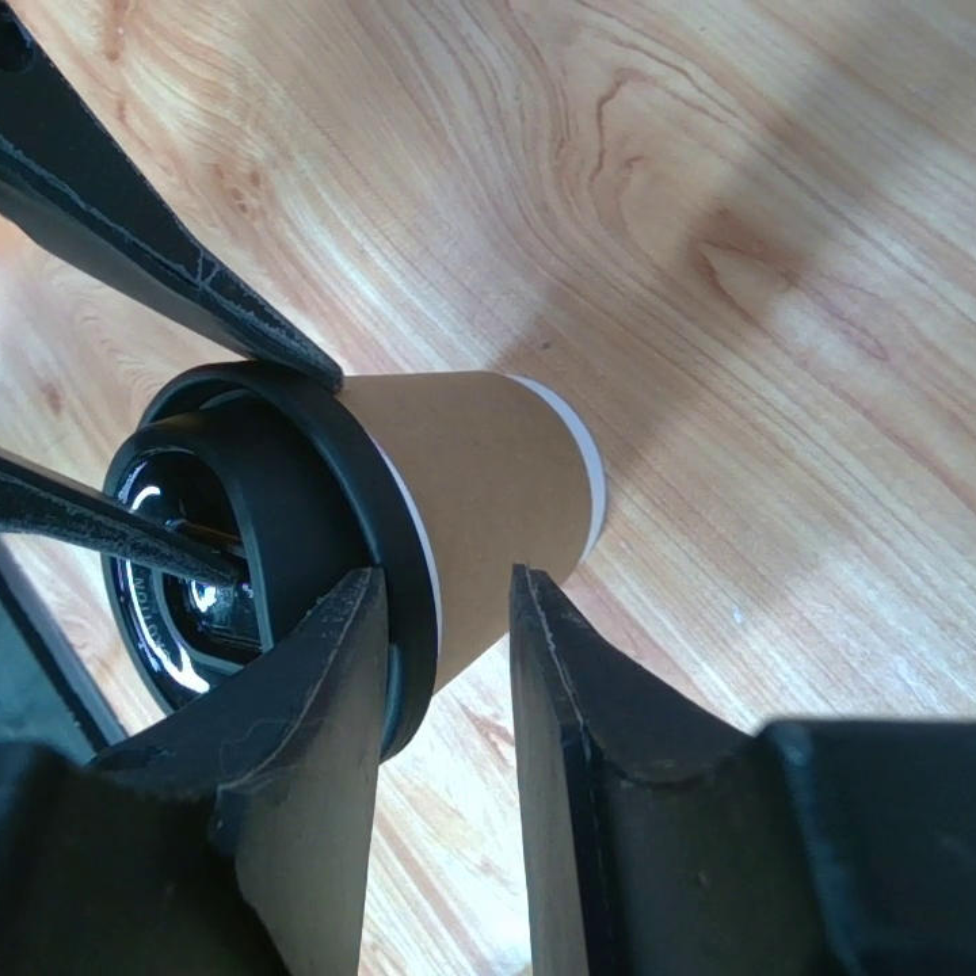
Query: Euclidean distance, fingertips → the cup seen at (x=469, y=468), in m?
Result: 0.037 m
